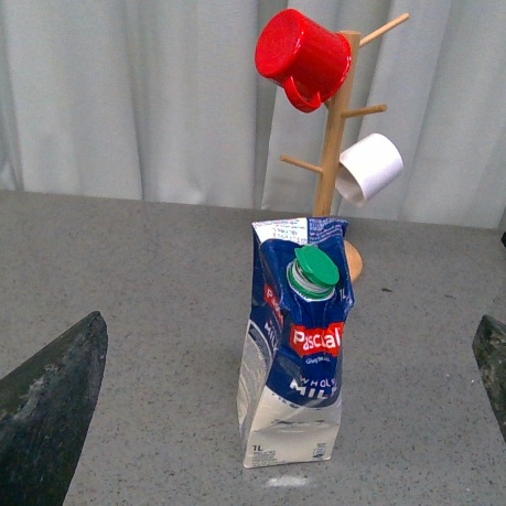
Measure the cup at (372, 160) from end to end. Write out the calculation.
Physical span ≈ 8.7 cm
Edge pixels: (339, 191), (393, 143)
Span in the image = √((393 - 339)² + (191 - 143)²) = 72 px
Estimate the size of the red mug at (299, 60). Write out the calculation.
Physical span ≈ 9.2 cm
Edge pixels: (259, 39), (342, 83)
Span in the image = √((342 - 259)² + (83 - 39)²) = 94 px
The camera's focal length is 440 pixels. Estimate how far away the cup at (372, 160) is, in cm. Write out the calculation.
Distance from the camera = focal length × physical span / span in the image = 440 × 8.7 / 72 = 53.2 cm
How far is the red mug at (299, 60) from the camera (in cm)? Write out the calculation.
Distance from the camera = focal length × physical span / span in the image = 440 × 9.2 / 94 = 43.1 cm
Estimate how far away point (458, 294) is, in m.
0.571
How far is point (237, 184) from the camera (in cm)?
70.5
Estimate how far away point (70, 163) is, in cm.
71.1
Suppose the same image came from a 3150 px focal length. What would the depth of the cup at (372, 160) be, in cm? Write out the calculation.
Distance from the camera = focal length × physical span / span in the image = 3150 × 8.7 / 72 = 380.6 cm
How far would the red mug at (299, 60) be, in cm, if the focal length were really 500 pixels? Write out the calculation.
Distance from the camera = focal length × physical span / span in the image = 500 × 9.2 / 94 = 48.9 cm
